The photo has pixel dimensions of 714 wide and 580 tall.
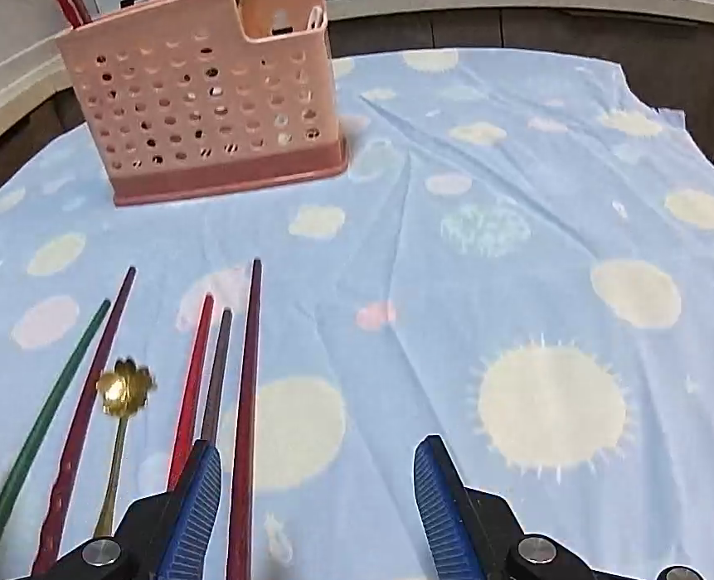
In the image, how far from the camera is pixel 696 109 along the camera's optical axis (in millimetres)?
839

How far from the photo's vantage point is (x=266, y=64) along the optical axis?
30.3 centimetres

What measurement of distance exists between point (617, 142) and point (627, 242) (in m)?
0.141

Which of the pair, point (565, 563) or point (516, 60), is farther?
point (516, 60)

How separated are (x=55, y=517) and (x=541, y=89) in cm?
51.0

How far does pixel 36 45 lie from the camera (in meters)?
0.883

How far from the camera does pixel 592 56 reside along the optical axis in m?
0.787

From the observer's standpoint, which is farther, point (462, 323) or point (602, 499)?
point (462, 323)

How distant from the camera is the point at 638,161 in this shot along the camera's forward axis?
1.086ft

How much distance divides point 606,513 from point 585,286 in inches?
4.72

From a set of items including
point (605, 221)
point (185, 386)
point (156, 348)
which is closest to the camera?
point (185, 386)

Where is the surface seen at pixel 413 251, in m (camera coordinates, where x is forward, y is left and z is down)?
(0.274, -0.030, -0.021)

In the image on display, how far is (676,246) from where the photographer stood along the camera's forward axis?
0.837 ft

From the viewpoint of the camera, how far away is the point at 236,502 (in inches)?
6.72

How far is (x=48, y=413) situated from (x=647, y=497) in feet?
0.854

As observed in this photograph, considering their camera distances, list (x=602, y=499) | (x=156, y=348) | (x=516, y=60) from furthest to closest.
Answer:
(x=516, y=60)
(x=156, y=348)
(x=602, y=499)

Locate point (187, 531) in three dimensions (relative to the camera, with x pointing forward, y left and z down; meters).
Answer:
(0.084, 0.031, 0.045)

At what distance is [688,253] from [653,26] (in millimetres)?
761

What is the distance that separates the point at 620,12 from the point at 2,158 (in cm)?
105.1

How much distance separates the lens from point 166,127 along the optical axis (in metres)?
0.326

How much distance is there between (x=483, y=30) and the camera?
0.768 meters

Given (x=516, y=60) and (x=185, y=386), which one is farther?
(x=516, y=60)

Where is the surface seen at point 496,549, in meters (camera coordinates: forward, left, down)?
(0.079, -0.025, 0.044)
